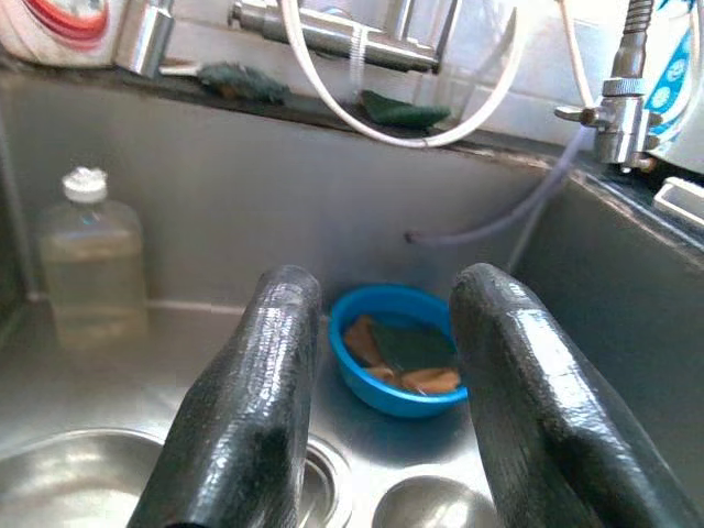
Query: Distance from camera: which is greater, point (395, 45) or the bowl near (402, 364)?
Result: bowl near (402, 364)
Query: Determine whether point (134, 470) is positioned farther from the camera than point (535, 369). Answer yes or no.
Result: yes
Query: What's the z-distance of point (517, 336) from the camera in inches? Roughly is fine.
Result: 3
